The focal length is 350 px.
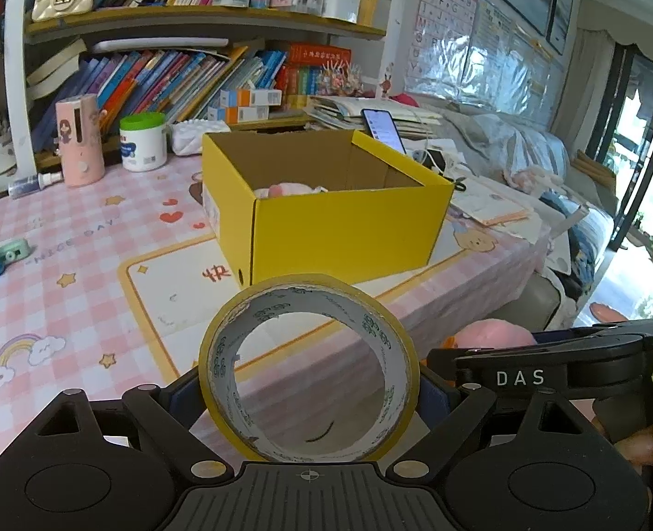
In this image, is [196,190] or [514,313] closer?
[196,190]

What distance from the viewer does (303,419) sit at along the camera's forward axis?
0.325m

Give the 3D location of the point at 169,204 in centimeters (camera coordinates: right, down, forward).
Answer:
(-23.8, -9.5, 48.6)

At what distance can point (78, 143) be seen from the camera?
463 millimetres

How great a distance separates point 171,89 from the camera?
2.193 ft

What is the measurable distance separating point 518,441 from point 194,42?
0.853 meters

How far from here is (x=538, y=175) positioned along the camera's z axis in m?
1.265

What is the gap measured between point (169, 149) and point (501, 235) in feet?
2.245

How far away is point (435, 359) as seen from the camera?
18.9cm

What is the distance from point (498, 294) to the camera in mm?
612

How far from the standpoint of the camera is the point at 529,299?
2.658 feet

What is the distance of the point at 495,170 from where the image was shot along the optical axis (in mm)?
1618

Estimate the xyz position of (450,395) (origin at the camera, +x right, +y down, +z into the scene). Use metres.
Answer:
(0.040, 0.041, 0.100)

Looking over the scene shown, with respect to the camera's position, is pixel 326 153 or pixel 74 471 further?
pixel 326 153

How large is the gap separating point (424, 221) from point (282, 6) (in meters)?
0.661

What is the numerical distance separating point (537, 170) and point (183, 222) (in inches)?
56.69

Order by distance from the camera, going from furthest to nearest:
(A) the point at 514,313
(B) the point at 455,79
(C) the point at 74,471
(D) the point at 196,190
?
(B) the point at 455,79, (A) the point at 514,313, (D) the point at 196,190, (C) the point at 74,471

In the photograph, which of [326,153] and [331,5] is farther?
[331,5]

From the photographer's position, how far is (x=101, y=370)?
0.242m

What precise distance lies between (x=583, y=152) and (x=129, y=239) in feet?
13.264

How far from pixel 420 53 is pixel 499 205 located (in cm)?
108.6

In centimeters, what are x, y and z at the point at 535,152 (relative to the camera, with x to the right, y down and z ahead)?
(148.2, -81.8, 203.7)

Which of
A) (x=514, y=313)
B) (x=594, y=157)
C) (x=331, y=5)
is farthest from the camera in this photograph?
(x=594, y=157)
